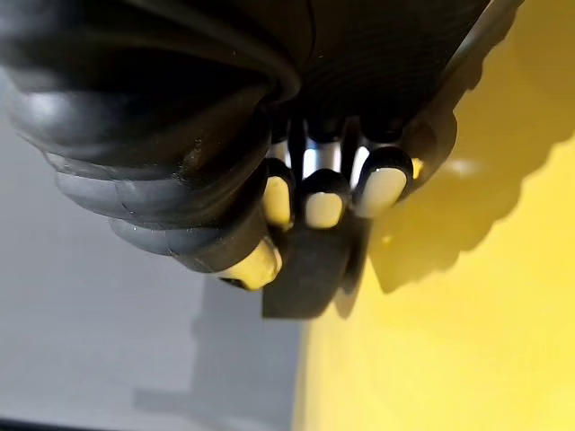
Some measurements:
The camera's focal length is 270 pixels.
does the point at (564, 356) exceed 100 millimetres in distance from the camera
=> no
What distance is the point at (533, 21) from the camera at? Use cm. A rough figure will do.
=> around 6 centimetres
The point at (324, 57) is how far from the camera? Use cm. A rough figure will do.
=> around 7 centimetres
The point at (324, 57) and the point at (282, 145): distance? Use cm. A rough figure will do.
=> around 3 centimetres
